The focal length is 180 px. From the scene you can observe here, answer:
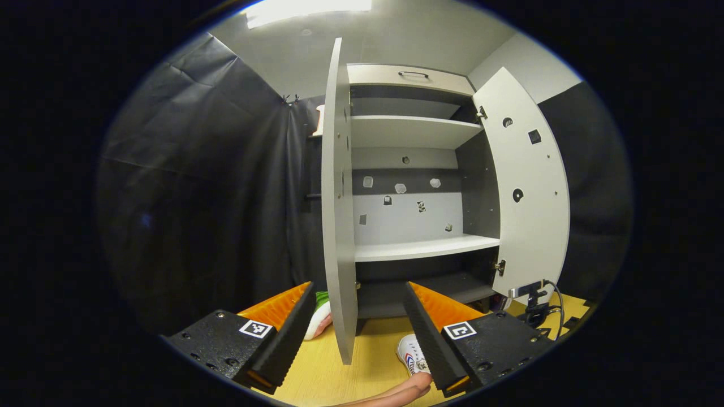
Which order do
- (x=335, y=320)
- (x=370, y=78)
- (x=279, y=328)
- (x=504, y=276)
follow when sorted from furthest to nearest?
(x=370, y=78), (x=504, y=276), (x=335, y=320), (x=279, y=328)

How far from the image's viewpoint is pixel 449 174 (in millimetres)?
707

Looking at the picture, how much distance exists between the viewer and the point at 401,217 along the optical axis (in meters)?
0.714

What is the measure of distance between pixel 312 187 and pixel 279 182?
0.634 feet

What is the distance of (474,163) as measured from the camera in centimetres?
58.6

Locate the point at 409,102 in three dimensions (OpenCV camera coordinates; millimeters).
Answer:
(191, -465, 589)

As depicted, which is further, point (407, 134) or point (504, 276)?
point (407, 134)

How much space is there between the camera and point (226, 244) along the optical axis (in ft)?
1.719

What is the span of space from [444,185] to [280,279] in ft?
3.149

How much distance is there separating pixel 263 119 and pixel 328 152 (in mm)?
852

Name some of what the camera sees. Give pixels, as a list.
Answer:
- shoe (413, 356)

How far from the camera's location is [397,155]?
72.2 cm

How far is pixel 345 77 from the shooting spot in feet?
1.068

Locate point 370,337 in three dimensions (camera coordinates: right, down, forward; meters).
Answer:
(0.027, 0.451, 0.405)

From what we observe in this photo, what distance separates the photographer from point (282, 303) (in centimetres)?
10.3

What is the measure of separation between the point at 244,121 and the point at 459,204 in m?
1.036

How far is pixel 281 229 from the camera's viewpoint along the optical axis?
888 millimetres

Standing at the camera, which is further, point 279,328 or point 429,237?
point 429,237
